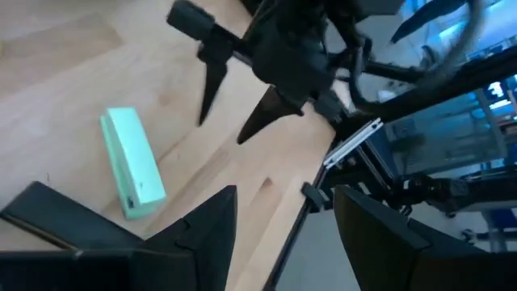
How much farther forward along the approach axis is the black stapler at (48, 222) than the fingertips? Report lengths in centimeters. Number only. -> 8.1
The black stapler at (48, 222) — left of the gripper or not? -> Yes.
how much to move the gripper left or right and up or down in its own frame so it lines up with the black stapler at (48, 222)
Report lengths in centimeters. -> left by 18.3, down by 7.4
